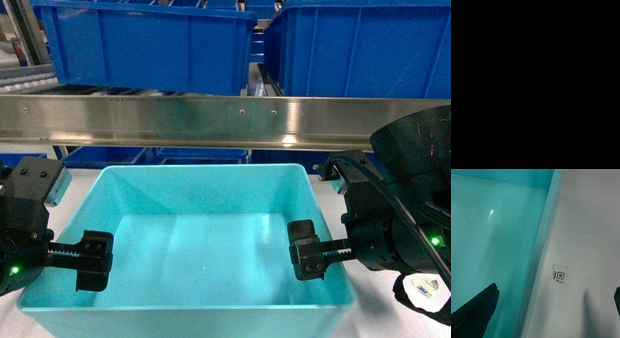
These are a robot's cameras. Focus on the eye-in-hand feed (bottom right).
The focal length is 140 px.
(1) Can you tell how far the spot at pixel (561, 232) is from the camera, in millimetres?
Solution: Approximately 176 millimetres
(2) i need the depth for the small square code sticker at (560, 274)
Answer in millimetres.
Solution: Approximately 160 millimetres
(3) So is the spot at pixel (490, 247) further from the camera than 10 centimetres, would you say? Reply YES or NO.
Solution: YES
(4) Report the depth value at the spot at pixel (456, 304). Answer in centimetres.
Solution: Approximately 16.4 centimetres
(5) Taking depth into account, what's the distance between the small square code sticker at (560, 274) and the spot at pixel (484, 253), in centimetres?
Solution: Approximately 9.3 centimetres
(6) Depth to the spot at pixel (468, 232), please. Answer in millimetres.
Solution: Approximately 184 millimetres
